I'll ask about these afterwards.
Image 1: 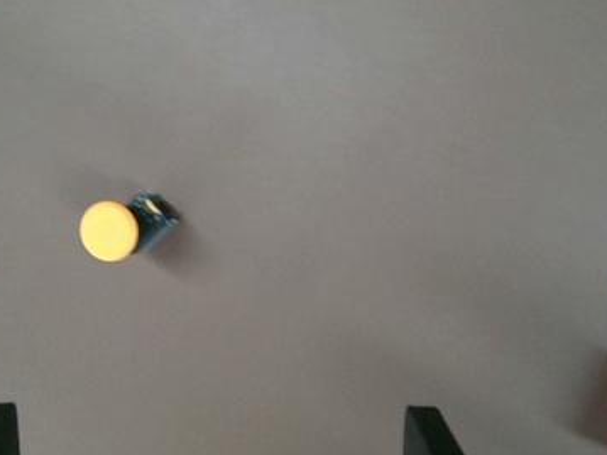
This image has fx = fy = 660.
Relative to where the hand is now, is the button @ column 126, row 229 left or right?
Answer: Left.
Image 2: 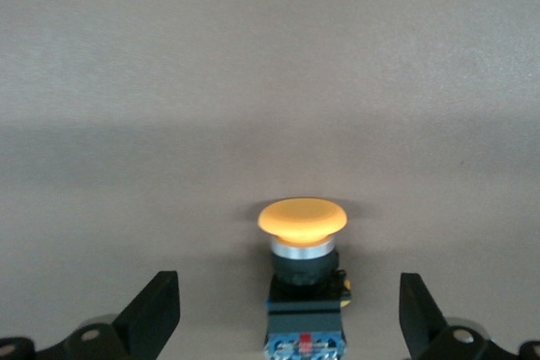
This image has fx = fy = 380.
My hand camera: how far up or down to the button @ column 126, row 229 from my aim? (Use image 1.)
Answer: Up: 1.8 centimetres.
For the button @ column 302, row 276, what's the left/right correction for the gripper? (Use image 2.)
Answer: Right: 0.6 centimetres.
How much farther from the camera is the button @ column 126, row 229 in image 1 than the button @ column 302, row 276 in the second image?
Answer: 25.3 centimetres.
